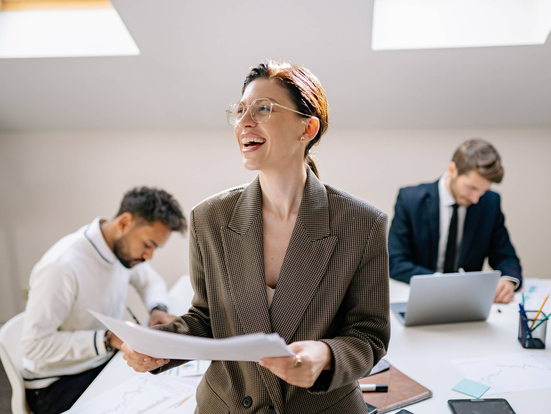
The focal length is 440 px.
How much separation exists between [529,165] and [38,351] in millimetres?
3355

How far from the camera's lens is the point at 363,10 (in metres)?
2.36

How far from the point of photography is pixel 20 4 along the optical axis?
279 cm

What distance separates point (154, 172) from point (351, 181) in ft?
5.04

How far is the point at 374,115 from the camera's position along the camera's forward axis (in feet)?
10.4

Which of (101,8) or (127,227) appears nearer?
(127,227)

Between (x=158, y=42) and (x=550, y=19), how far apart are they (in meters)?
2.23

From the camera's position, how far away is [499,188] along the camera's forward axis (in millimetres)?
3352

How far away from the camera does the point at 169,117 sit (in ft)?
10.6

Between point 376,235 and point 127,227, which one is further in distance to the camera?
point 127,227

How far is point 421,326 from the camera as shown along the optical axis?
1.92 metres

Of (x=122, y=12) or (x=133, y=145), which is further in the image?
(x=133, y=145)

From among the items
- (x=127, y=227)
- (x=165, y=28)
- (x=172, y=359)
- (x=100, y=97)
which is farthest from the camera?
(x=100, y=97)

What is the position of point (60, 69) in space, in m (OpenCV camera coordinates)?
(-1.34, -0.86, 2.79)

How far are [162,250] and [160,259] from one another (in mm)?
85

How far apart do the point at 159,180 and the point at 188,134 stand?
1.42 feet

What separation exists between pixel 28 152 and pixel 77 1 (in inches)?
51.7

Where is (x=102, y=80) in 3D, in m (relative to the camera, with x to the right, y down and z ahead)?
(-1.11, -0.82, 2.88)

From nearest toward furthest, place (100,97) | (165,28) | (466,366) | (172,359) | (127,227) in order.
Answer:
(172,359) → (466,366) → (127,227) → (165,28) → (100,97)

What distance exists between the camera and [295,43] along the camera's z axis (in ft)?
8.45

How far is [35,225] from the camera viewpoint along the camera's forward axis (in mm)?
3615

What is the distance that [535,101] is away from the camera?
9.81 feet

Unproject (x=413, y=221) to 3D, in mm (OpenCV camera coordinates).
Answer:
(821, 83, 2628)
